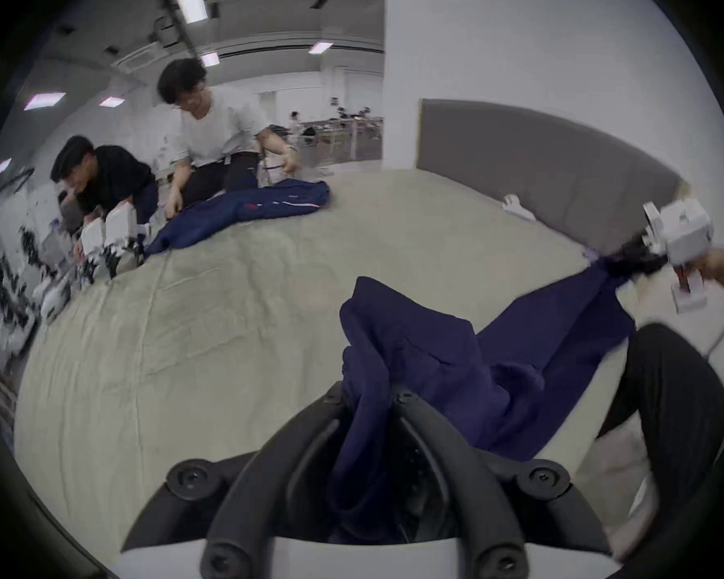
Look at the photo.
the point at (200, 132) camera depth (centimeters): 71.3
true distance the point at (396, 158) to the point at (269, 306) (centimeters): 137.3
distance camera to the point at (396, 158) (centimeters): 133.6
sensor-to-point at (204, 312) distance (centimeters): 32.8
nearer to lens (the point at (233, 388) / the point at (269, 306)): point at (233, 388)
the point at (306, 164) vs the point at (411, 192) nearer: point at (411, 192)
